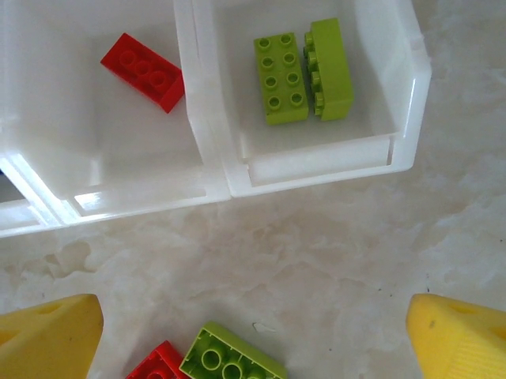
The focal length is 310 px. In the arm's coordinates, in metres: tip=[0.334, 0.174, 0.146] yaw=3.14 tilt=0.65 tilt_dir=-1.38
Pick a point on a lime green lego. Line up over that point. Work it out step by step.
Lime green lego: at (324, 49)
Going straight down, the gripper lands at: (280, 276)
Gap right in the picture ≈ 0.037 m
Gap up in the picture ≈ 0.157 m
Picture right, in the arm's axes = (cos(yaw), sin(yaw)) = (cos(3.14), sin(3.14)) = (-1.000, 0.002)
Picture up, in the arm's axes = (-sin(yaw), cos(yaw)) = (-0.002, -1.000)
Move = gap right × picture right + gap up × picture up = 0.037 × (-1.000, 0.002) + 0.157 × (-0.002, -1.000) = (-0.037, -0.157) m
Target = tip + move = (0.334, 0.174) + (-0.037, -0.157) = (0.297, 0.017) m
Distance to move = √((-0.037)² + (-0.157)²) = 0.161 m
Lined up to begin with (within 0.02 m)? 0.161 ≥ 0.02, so no
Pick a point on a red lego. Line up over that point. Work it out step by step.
Red lego: at (136, 63)
Going straight down, the gripper lands at: (280, 276)
Gap right in the picture ≈ -0.107 m
Gap up in the picture ≈ 0.164 m
Picture right, in the arm's axes = (cos(yaw), sin(yaw)) = (cos(3.14), sin(3.14)) = (-1.000, 0.002)
Picture up, in the arm's axes = (-sin(yaw), cos(yaw)) = (-0.002, -1.000)
Move = gap right × picture right + gap up × picture up = -0.107 × (-1.000, 0.002) + 0.164 × (-0.002, -1.000) = (0.107, -0.164) m
Target = tip + move = (0.334, 0.174) + (0.107, -0.164) = (0.441, 0.010) m
Distance to move = √(0.107² + (-0.164)²) = 0.196 m
Lined up to begin with (within 0.02 m)? 0.196 ≥ 0.02, so no
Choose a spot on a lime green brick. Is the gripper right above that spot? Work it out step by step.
Lime green brick: at (278, 62)
Going straight down, the gripper lands at: (280, 276)
Gap right in the picture ≈ 0.004 m
Gap up in the picture ≈ 0.156 m
Picture right, in the arm's axes = (cos(yaw), sin(yaw)) = (cos(3.14), sin(3.14)) = (-1.000, 0.002)
Picture up, in the arm's axes = (-sin(yaw), cos(yaw)) = (-0.002, -1.000)
Move = gap right × picture right + gap up × picture up = 0.004 × (-1.000, 0.002) + 0.156 × (-0.002, -1.000) = (-0.004, -0.156) m
Target = tip + move = (0.334, 0.174) + (-0.004, -0.156) = (0.330, 0.018) m
Distance to move = √((-0.004)² + (-0.156)²) = 0.156 m
Lined up (within 0.02 m)? 0.156 ≥ 0.02, so no
